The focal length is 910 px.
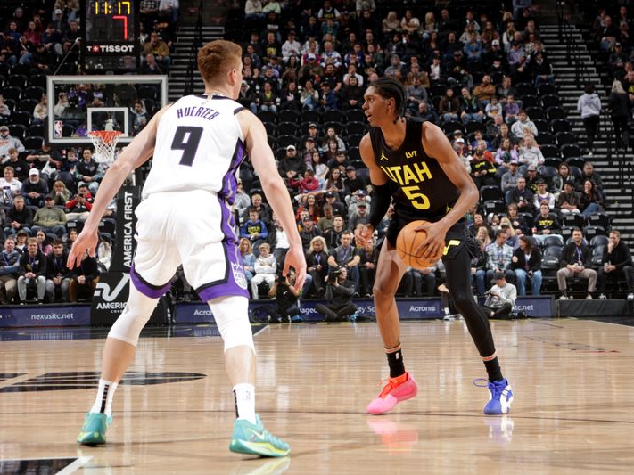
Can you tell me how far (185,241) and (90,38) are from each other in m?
10.7

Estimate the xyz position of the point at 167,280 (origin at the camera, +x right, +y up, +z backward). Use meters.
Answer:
(-0.67, -0.19, -4.01)

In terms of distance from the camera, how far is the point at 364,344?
9.81 m

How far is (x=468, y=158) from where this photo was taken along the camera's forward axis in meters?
17.8

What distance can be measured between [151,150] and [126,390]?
2.34 m

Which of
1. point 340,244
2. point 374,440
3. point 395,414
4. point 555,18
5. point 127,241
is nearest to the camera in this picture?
point 374,440

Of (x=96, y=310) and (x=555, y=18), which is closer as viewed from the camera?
(x=96, y=310)

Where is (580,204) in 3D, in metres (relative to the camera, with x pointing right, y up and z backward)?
(5.01, 0.63, -17.27)

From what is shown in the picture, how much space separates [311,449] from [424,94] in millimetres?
16468

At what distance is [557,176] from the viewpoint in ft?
57.7

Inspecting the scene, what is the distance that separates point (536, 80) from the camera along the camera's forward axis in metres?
21.2

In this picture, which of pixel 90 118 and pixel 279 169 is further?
pixel 279 169

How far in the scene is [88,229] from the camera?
4.03 metres

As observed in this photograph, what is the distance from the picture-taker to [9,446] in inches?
157

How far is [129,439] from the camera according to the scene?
418 centimetres

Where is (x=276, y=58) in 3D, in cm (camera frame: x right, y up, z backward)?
(-92, 413, -2086)

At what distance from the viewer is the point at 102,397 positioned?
4105 millimetres

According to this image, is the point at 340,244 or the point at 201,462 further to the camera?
the point at 340,244

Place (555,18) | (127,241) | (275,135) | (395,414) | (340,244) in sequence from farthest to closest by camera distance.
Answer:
(555,18)
(275,135)
(340,244)
(127,241)
(395,414)

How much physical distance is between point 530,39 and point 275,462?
65.1 ft

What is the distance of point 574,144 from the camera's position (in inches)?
748

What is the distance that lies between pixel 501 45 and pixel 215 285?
1975cm

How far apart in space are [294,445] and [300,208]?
12.5 m
